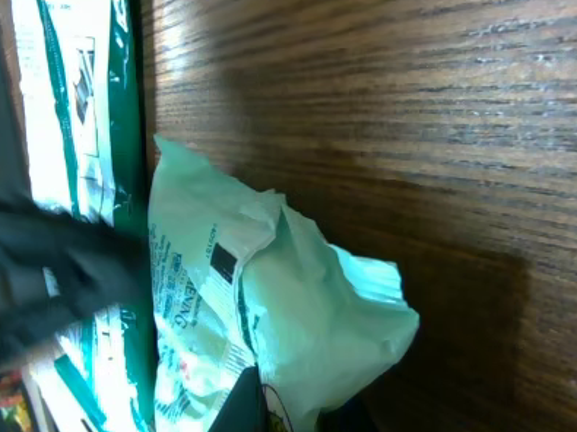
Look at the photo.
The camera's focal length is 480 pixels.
How much further from the lens than the point at [533, 273] is the point at [313, 203]? -> About 0.035 m.
Check whether the distance from the camera to the point at [19, 219] is below 0.05 m. -> No.
i need the depth for the point at [273, 133] -> About 0.105 m.
depth of the point at [197, 304] -> About 0.103 m.
